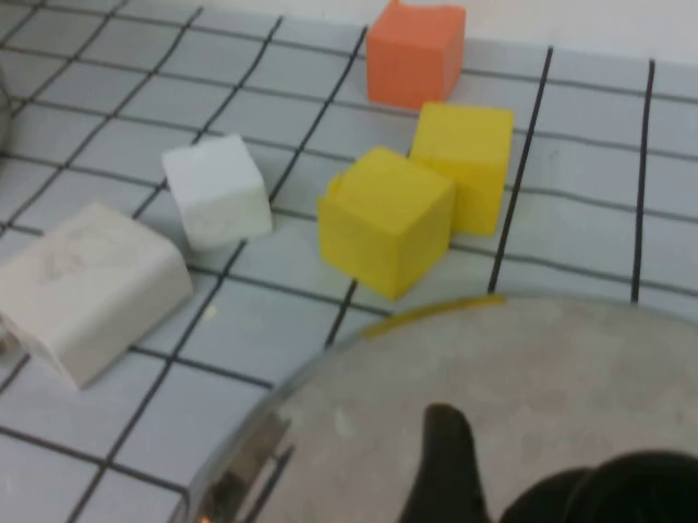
(1) Can you tell how far the surface at (529, 107) is from the camera?
Solution: Around 35.6 centimetres.
(2) Relative to the surface at (440, 476), how far back does the surface at (569, 172) sit?
Solution: Around 23.1 centimetres.
(3) Who's closer to the camera, the surface at (683, 208) or the surface at (545, 50)?
Solution: The surface at (683, 208).
(4) distance from camera to the surface at (199, 258)?
Solution: Around 28.4 centimetres.
(5) what is distance between the surface at (569, 172) and the surface at (199, 258)
Solution: Around 18.0 centimetres.
